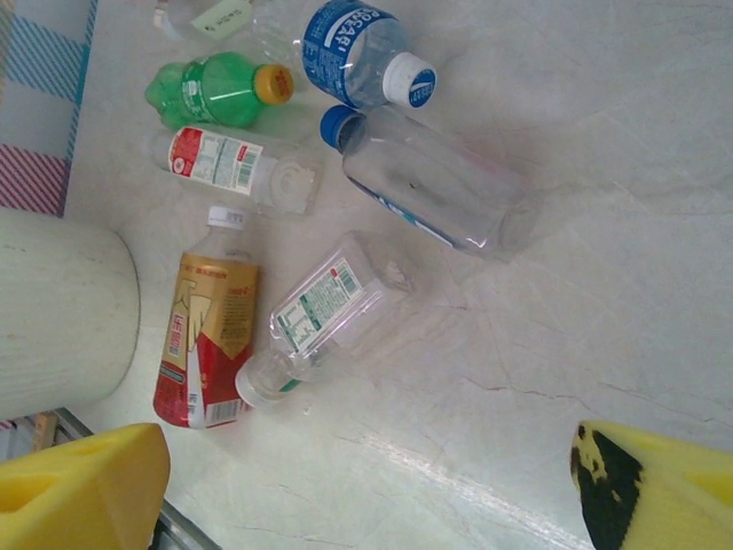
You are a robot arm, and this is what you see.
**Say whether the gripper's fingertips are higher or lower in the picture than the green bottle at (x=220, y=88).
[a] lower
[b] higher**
[a]

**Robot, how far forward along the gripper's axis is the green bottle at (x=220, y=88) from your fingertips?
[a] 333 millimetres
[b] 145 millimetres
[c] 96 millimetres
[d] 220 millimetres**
[a]

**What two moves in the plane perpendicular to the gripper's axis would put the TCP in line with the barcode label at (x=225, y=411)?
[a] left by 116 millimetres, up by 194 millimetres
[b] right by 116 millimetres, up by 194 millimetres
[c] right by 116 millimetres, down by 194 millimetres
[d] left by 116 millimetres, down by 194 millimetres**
[d]

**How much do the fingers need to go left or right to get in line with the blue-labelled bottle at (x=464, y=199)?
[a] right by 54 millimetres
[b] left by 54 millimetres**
[a]

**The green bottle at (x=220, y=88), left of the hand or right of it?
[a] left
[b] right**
[a]

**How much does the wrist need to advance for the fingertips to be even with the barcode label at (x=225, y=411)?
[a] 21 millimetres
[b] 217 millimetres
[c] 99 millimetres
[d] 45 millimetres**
[b]

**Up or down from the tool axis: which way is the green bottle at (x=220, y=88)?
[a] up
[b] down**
[a]

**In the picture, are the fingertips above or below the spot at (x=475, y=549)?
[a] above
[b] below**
[a]

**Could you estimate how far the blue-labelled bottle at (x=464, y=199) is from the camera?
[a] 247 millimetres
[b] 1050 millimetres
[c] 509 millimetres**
[a]

